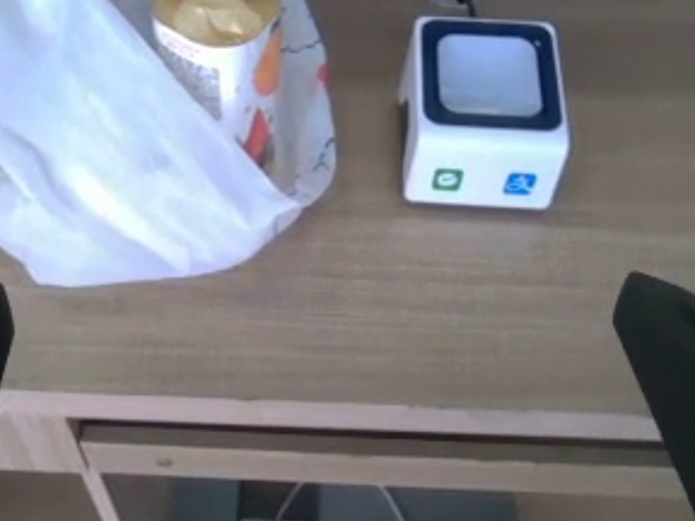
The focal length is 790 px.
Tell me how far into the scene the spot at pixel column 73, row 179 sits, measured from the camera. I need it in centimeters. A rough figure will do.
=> 44
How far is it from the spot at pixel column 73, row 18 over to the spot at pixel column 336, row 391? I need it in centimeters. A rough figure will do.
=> 25
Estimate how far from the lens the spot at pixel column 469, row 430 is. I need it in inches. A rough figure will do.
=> 18
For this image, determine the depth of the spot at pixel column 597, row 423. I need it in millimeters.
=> 467
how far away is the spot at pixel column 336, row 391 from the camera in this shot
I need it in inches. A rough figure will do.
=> 18
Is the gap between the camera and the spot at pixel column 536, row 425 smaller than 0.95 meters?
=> Yes
